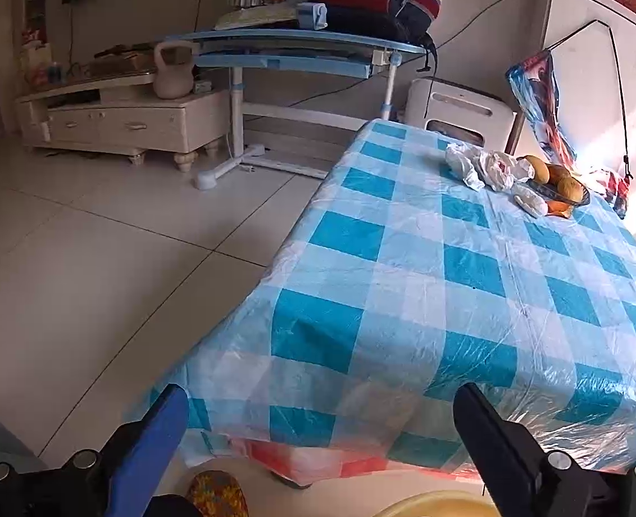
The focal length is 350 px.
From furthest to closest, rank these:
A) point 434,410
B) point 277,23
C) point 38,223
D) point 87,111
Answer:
point 87,111, point 38,223, point 277,23, point 434,410

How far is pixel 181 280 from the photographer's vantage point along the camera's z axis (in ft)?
2.806

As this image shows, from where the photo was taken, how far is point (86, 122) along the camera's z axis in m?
1.368

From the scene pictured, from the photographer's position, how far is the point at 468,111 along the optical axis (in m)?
0.966

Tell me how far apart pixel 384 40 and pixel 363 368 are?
795 mm

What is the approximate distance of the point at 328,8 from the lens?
2.484ft

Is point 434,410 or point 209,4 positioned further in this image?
point 209,4

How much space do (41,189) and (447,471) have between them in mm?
1843

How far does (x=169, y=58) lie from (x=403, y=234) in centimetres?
133.4

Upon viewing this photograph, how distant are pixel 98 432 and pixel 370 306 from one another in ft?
1.998

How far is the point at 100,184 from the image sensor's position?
1.263 meters

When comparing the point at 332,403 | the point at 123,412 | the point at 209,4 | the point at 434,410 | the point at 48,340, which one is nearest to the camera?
the point at 434,410

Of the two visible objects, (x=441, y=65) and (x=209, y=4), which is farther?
(x=209, y=4)

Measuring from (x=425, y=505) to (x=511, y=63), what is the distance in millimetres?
1372

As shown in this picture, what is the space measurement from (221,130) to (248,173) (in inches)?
9.98

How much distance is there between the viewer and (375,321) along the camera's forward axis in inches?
8.41

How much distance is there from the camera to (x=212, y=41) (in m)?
0.933

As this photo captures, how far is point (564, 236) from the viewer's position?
35.6 cm

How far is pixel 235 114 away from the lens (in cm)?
129.4

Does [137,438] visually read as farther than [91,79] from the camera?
No

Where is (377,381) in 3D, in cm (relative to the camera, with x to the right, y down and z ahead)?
(4.0, 8.2, 22.0)

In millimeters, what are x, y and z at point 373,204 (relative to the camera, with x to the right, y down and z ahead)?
(55, -55, 342)

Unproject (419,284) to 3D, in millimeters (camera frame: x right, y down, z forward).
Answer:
(76, 18, 250)
